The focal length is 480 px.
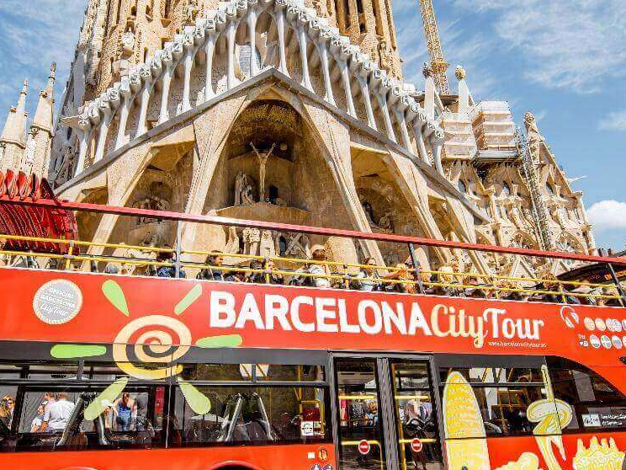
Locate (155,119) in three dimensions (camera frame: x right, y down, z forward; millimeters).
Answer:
(-8041, -5887, 23199)

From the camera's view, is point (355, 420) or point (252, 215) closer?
point (355, 420)

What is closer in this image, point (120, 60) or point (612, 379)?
point (612, 379)

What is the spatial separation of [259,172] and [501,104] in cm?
3091

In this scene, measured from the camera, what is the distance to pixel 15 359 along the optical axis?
422 centimetres

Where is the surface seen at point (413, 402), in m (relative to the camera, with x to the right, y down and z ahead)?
(1.12, 1.91, 5.87)

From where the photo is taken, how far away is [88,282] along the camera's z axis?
473 cm

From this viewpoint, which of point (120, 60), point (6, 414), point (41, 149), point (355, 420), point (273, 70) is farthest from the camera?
point (41, 149)

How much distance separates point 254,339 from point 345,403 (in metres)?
1.27

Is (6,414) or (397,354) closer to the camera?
(6,414)

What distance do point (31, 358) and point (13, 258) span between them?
189 centimetres

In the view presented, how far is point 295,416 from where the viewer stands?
5.26 meters

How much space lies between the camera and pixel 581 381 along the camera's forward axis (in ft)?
22.3

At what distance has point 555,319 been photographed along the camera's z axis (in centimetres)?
693

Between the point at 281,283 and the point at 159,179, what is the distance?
64.9 ft

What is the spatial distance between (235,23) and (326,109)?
6.57 meters

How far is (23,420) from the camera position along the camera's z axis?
167 inches

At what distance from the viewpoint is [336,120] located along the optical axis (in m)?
23.5

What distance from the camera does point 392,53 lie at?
35.1m

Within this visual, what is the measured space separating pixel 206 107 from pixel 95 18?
28308 mm

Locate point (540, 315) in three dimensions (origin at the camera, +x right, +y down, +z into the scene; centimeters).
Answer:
(298, 104, 688)

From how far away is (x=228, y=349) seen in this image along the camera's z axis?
504 centimetres

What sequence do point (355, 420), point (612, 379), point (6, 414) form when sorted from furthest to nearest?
point (612, 379), point (355, 420), point (6, 414)
